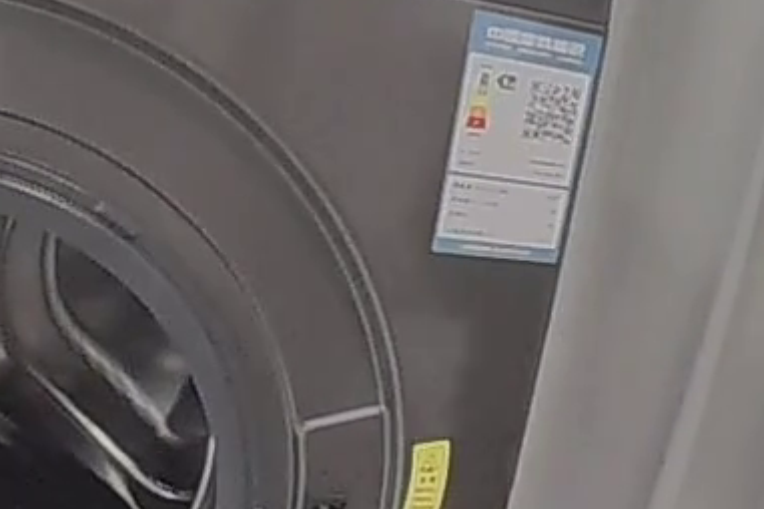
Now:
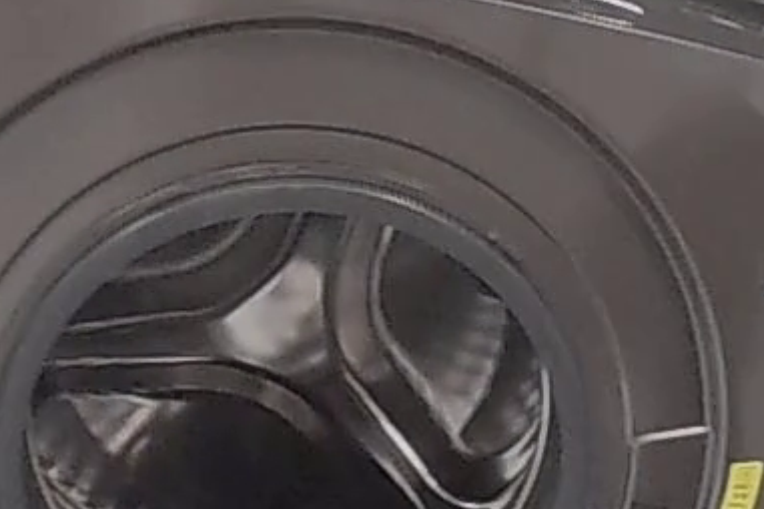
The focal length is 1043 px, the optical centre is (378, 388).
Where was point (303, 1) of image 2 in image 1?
out of view
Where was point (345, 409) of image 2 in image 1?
[37, 407]
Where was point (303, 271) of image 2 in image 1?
out of view
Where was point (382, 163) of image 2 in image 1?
out of view
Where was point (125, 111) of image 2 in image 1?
out of view
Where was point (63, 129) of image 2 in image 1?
out of view
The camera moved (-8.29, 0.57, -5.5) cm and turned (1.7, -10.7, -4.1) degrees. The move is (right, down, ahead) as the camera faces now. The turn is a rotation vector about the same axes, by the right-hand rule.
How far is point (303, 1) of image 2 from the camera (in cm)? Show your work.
Match in image 1: out of view, so can't triangulate
Estimated depth ≈ 44.0 cm
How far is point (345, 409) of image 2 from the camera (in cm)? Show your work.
Match in image 1: (37, 407)
Lens distortion: too large to triangulate
Estimated depth ≈ 82.5 cm
